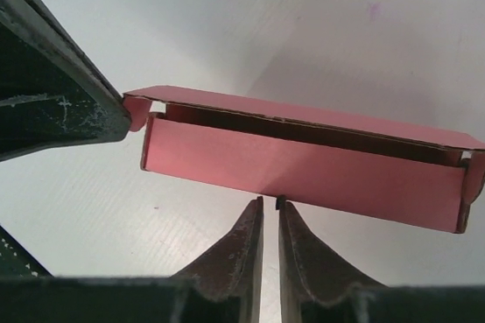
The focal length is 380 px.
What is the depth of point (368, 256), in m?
0.21
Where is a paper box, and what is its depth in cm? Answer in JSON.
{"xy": [381, 168], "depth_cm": 13.2}
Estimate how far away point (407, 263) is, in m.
0.21
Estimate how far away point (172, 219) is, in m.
0.24
